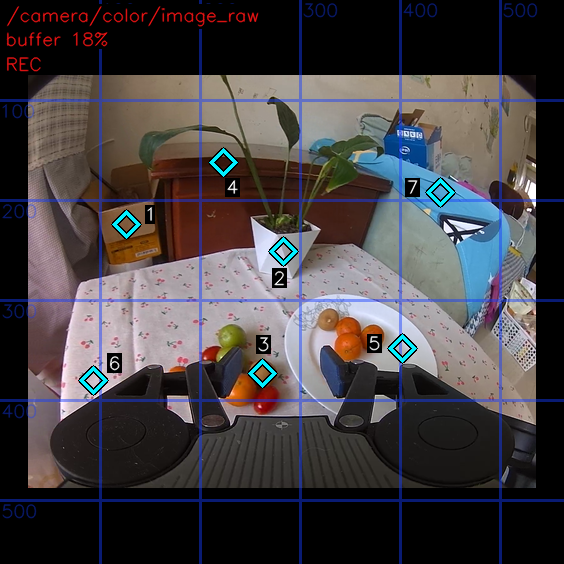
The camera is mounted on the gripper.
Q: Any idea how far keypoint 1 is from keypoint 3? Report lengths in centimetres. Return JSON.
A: {"result_cm": 41.2}
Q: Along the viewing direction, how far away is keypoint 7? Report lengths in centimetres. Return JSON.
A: {"result_cm": 37.3}
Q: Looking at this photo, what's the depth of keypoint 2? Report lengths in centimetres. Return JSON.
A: {"result_cm": 35.3}
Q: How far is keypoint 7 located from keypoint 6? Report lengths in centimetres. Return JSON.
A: {"result_cm": 63.2}
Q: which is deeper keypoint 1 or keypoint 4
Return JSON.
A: {"result": "keypoint 1"}
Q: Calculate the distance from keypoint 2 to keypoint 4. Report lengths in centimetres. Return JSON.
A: {"result_cm": 16.3}
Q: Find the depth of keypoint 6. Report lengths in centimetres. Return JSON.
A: {"result_cm": 17.8}
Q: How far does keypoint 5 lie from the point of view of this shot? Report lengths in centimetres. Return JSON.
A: {"result_cm": 29.2}
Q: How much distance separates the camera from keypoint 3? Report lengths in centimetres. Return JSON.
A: {"result_cm": 21.9}
